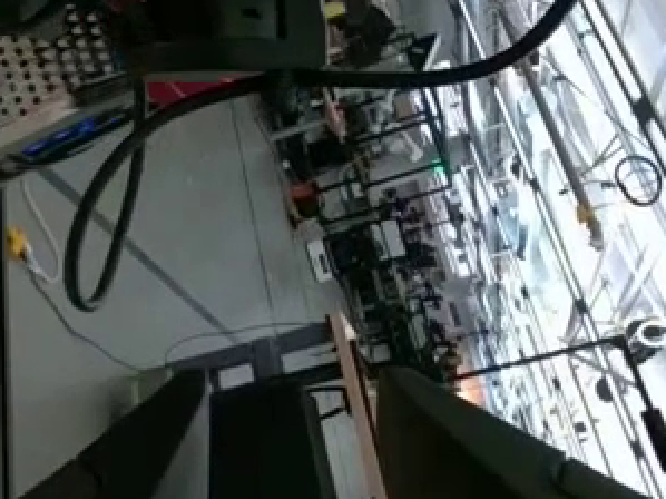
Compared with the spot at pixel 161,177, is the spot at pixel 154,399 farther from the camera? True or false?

False

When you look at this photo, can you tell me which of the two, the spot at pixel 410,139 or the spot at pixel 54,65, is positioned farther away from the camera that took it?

The spot at pixel 410,139

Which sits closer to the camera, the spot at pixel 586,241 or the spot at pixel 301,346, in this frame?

The spot at pixel 301,346

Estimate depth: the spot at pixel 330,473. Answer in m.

Approx. 2.31 metres

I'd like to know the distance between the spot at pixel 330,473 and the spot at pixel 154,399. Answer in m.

Approx. 2.33 metres

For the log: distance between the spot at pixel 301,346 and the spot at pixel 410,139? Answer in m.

Approx. 2.42 metres

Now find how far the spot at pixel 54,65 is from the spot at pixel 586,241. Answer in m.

Approx. 4.52 metres

